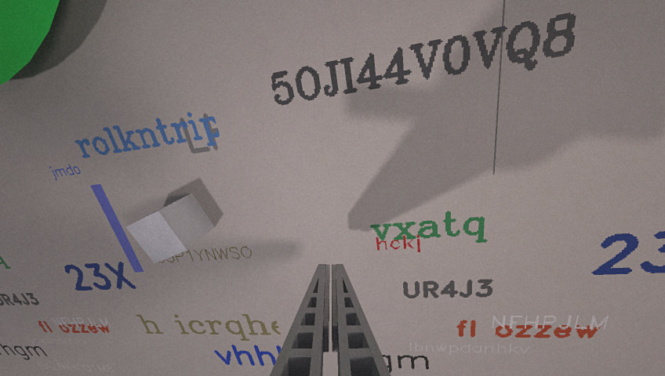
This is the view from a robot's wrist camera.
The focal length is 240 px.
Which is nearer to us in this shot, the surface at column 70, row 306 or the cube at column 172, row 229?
The cube at column 172, row 229.
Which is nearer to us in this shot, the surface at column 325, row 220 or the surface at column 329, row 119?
The surface at column 329, row 119.
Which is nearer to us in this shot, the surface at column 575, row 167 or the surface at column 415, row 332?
The surface at column 575, row 167.
